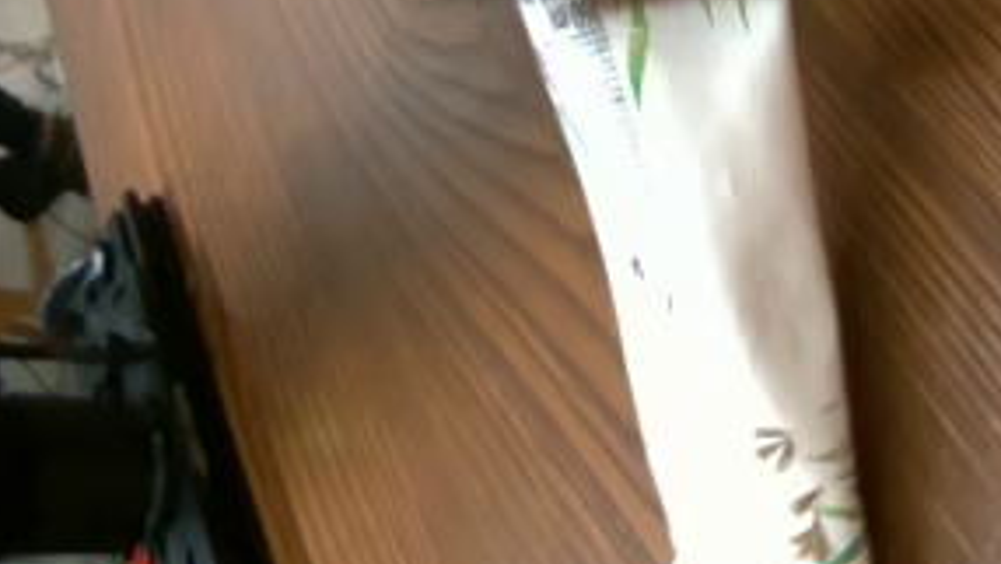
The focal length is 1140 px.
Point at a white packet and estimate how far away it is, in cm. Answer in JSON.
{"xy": [666, 61], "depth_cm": 23.0}
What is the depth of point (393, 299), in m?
0.420
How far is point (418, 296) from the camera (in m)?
0.410
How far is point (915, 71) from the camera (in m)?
0.284
